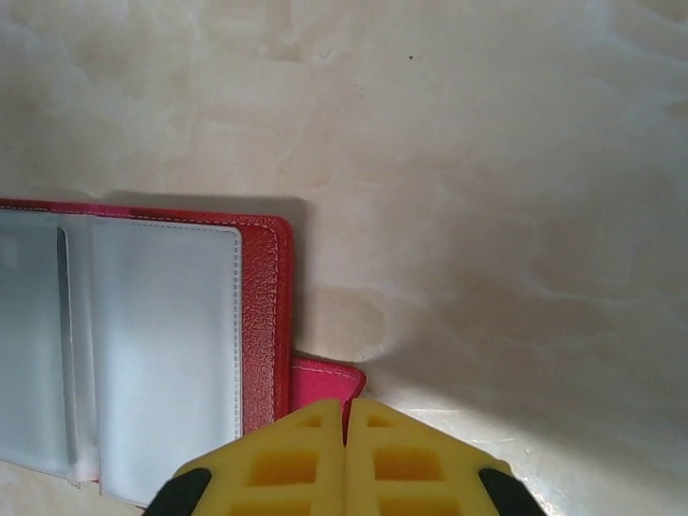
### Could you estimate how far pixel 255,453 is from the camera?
Its depth is about 7.0 centimetres.

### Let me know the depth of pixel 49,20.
Somewhere near 14.5 centimetres.

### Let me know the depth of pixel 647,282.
I'd say 9.3 centimetres.

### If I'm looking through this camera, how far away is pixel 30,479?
Pixel 30,479 sits about 17.6 centimetres away.

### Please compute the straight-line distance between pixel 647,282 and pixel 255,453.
Looks like 8.9 centimetres.

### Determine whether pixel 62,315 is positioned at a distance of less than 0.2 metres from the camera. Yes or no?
yes

